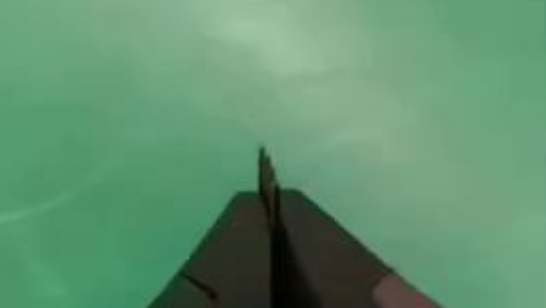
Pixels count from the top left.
| distance from camera to the spot at x=301, y=11 | 17 centimetres |
| deeper object, the spot at x=317, y=248 vs the spot at x=281, y=162 | The spot at x=281, y=162 |
| depth margin the spot at x=393, y=87 over the spot at x=309, y=306 | 9 centimetres |
| the spot at x=446, y=256 depth (from camera) | 16 centimetres |
| sensor-to-spot at x=43, y=270 distance | 16 centimetres |
